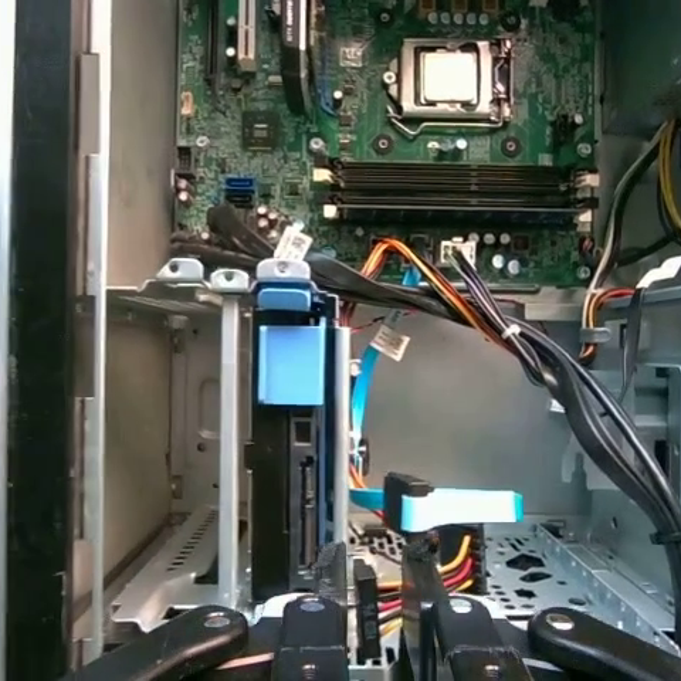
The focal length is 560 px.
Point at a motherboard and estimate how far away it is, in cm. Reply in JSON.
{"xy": [429, 124], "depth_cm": 32.1}
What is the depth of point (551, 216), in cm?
30.6
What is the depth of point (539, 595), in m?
0.255
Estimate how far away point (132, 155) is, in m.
0.253
